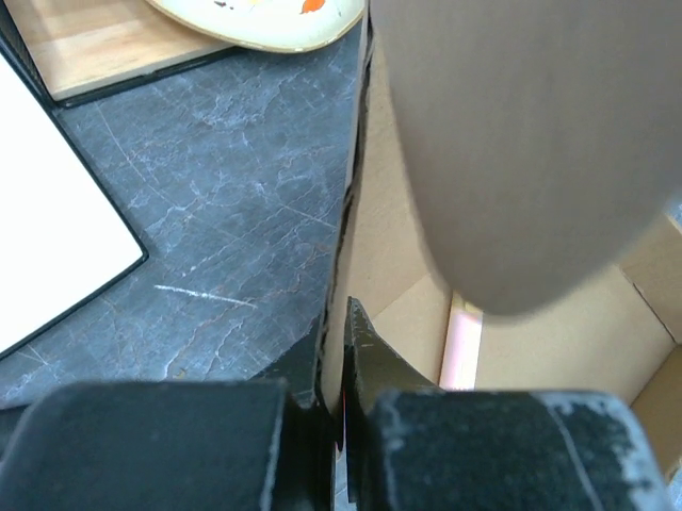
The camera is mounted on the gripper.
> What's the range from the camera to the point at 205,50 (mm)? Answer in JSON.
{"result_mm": 320}
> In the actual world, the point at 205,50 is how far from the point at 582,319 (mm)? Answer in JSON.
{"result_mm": 363}
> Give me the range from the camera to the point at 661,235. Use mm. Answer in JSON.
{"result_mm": 314}
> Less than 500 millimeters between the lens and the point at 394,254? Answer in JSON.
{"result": true}
